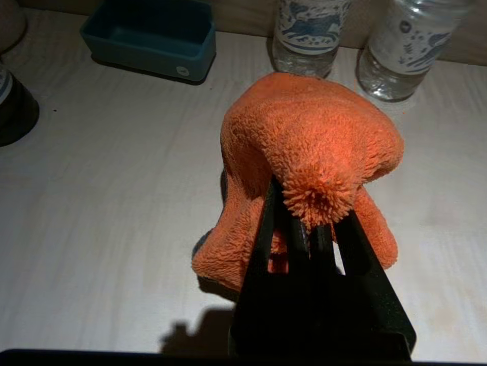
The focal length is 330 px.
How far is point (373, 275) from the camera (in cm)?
8.4
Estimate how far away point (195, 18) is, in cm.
30.7
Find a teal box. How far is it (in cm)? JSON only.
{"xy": [152, 36], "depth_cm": 33.3}
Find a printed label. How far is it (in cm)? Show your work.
Pixel: (310, 23)
Endpoints: (275, 27), (341, 27)
Apparent size = 341 - 275 = 66 px
Actual size ≈ 5.7 cm
Depth = focal length * actual size / apparent size = 330 * 5.7 / 66 = 28.5 cm
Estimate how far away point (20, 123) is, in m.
0.278
